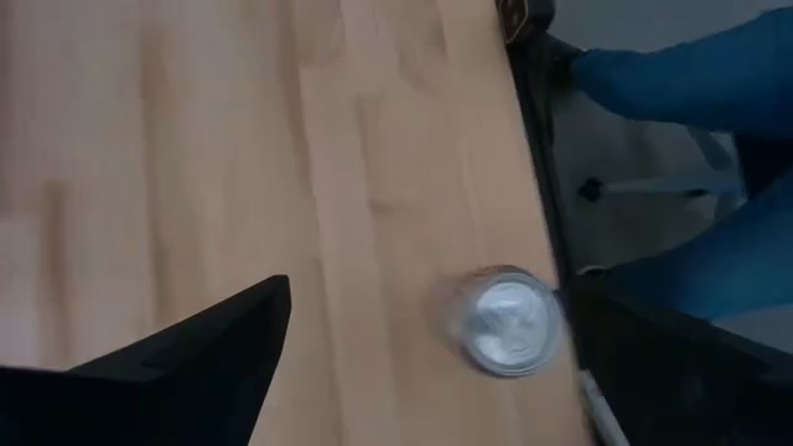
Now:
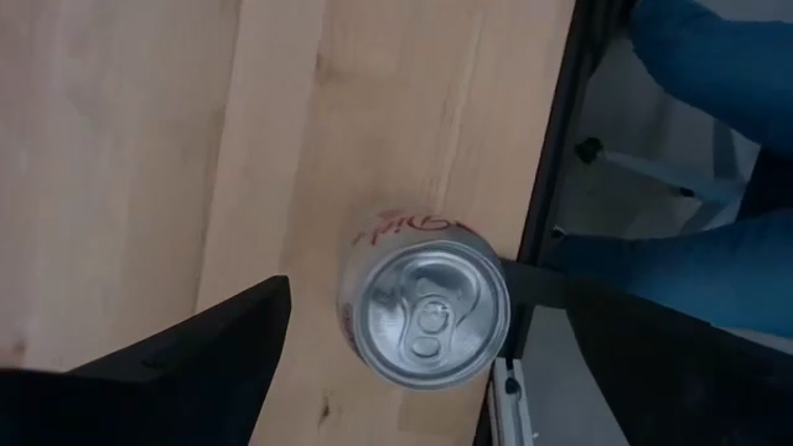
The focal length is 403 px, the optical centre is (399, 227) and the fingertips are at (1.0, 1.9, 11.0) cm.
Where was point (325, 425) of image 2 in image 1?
out of view
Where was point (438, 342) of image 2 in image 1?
[523, 340]
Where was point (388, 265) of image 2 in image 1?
[475, 304]
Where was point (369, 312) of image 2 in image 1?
[475, 338]
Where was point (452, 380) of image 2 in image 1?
[543, 362]
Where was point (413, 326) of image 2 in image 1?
[504, 335]
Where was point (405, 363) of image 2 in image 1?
[510, 360]
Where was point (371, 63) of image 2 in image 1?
[404, 194]
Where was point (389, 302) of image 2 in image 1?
[484, 326]
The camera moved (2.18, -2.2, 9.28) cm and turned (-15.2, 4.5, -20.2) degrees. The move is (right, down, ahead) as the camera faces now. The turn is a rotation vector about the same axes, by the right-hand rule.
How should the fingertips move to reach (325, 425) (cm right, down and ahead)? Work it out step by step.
Same point in image 1: out of view, so can't triangulate
Estimated depth ≈ 27.5 cm
Right of the camera ≈ -5.1 cm
Down from the camera ≈ 13.7 cm
From the fingertips = (right, down, depth) − fingertips = (-5.1, 13.7, 27.5) − (1.0, 1.9, 11.0) = (-6.1, 11.8, 16.5) cm
Would the fingertips close on that exact spot? no
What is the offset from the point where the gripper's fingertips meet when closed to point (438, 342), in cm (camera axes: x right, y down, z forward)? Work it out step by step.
Same point in image 1: (523, 340)
Lens distortion: small
Corrected for the turn = (523, 340) rotated by (15.2, -4.5, 20.2) degrees = (459, 259)
Disparity in y = 259 − 342 = -83 px
Pixels from centre = 259 − 227 = 32 px
Depth = (focal length × move down − pixels from centre × move ahead) ÷ disparity = (403 × (-2.2) − 32 × 9.28) ÷ (-83) = (-886.6 − 296.96) ÷ (-83) = -1183.56 ÷ (-83) = 14.3 cm
Right of the camera = (x − centre x) × depth ÷ focal length = (438 − 399) × 14.3 ÷ 403 = 1.4 cm
Down from the camera = (y − centre y) × depth ÷ focal length = (342 − 227) × 14.3 ÷ 403 = 4.1 cm
From the fingertips = (right, down, depth) − fingertips = (1.4, 4.1, 14.3) − (1.0, 1.9, 11.0) = (0.4, 2.2, 3.3) cm
Would the fingertips close on that exact spot? no
